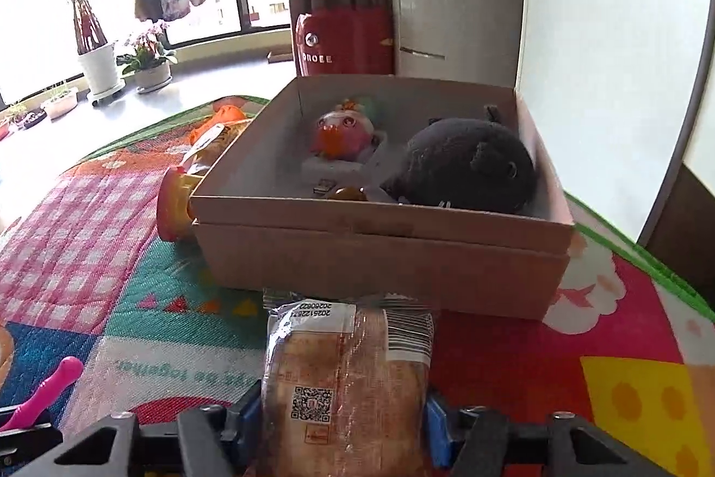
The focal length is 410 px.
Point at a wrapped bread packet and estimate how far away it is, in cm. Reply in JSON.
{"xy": [347, 361], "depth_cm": 12.2}
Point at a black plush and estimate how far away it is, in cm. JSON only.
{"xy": [467, 166], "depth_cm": 21.9}
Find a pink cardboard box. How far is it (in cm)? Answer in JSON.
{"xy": [380, 253], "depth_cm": 20.0}
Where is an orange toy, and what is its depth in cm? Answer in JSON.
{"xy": [342, 130], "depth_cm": 29.6}
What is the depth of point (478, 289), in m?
0.20
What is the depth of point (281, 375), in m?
0.12
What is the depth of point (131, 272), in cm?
26.9
